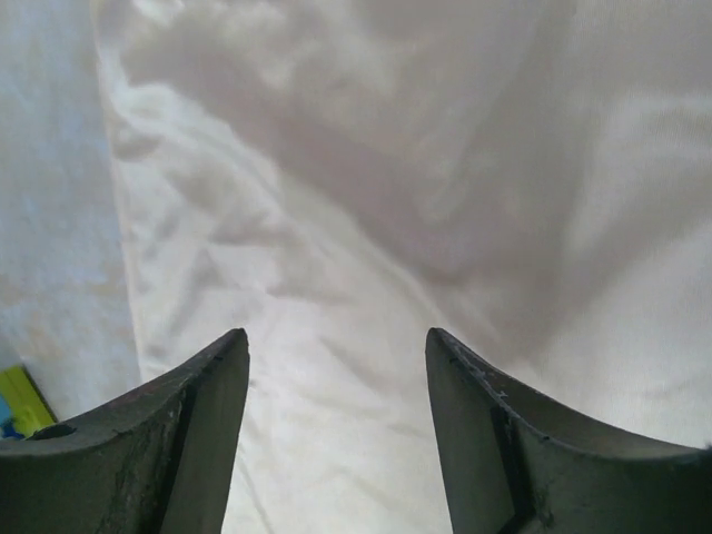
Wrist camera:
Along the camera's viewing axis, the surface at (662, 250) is 15.8 cm out.
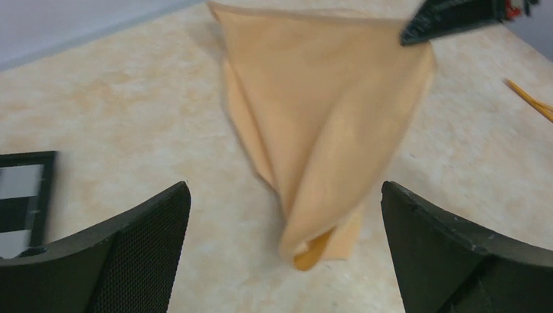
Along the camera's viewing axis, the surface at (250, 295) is 34.1 cm out.
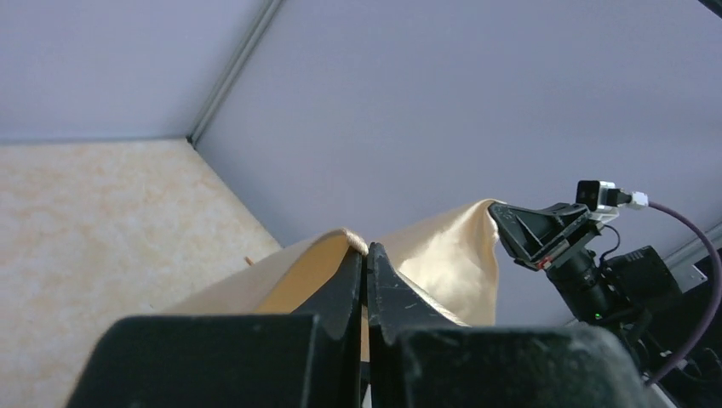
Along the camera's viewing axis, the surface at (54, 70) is 65.2 cm out.
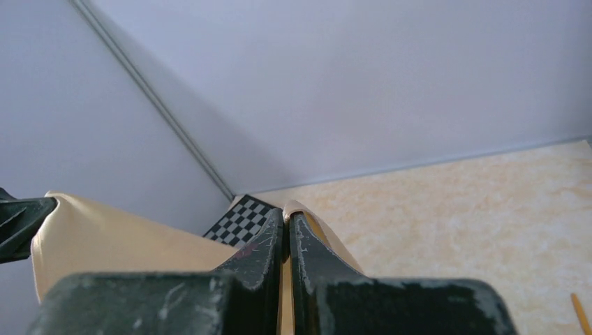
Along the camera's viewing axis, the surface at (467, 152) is 84.1 cm out.
